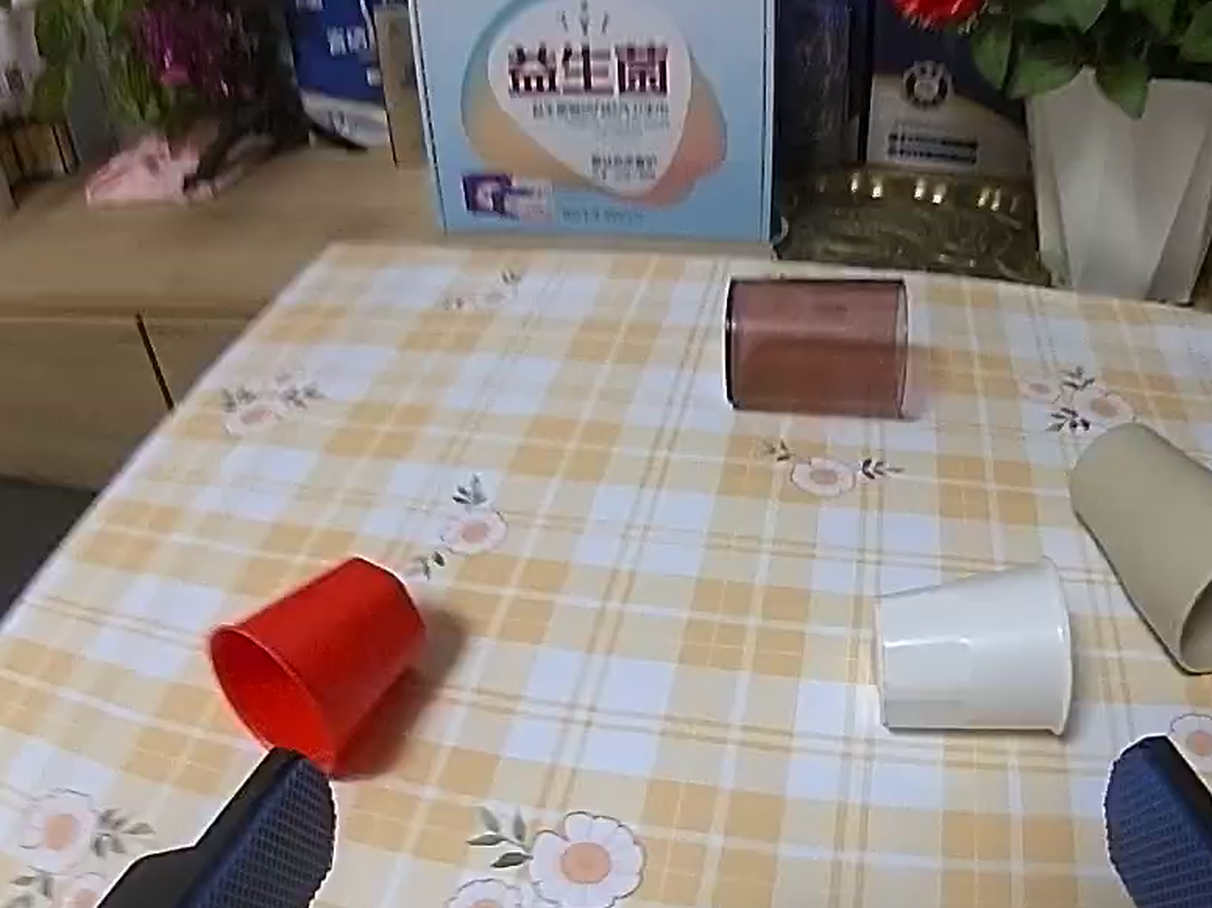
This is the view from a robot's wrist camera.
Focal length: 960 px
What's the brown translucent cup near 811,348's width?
~9.1 cm
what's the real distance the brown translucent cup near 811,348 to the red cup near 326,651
~27.6 cm
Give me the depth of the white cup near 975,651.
~31.7 cm
